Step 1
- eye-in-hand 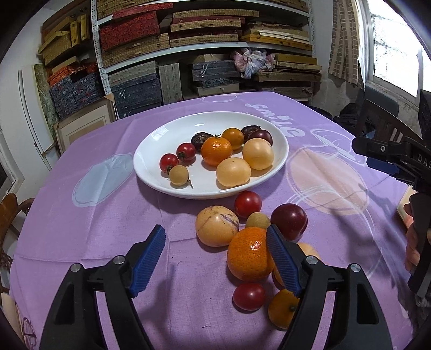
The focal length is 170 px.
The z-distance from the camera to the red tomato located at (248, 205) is 0.177 m.
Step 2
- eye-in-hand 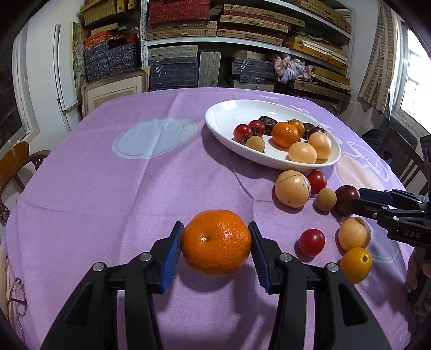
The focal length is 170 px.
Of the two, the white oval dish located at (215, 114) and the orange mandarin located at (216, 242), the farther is the white oval dish.
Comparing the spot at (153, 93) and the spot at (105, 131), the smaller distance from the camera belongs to the spot at (105, 131).
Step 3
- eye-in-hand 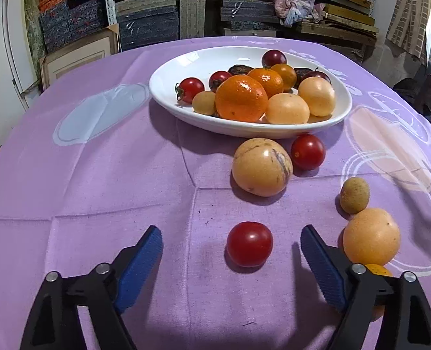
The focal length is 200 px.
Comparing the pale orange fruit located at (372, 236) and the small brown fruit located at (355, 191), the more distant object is the small brown fruit.
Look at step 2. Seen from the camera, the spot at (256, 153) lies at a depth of 0.191 m.
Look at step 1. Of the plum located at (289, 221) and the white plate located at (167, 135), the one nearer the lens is the plum.
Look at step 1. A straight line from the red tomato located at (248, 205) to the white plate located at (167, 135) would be 0.234 m long.
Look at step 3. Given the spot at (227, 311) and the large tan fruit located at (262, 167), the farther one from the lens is the large tan fruit located at (262, 167).
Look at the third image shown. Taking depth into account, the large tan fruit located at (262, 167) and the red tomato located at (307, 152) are 0.049 m apart.
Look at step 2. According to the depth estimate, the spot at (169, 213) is 0.170 m from the camera.
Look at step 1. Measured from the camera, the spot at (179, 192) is 0.178 m away.
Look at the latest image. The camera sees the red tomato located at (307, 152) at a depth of 0.147 m.
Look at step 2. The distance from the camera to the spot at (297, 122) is 0.266 m.
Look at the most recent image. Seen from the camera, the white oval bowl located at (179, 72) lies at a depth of 0.261 m.
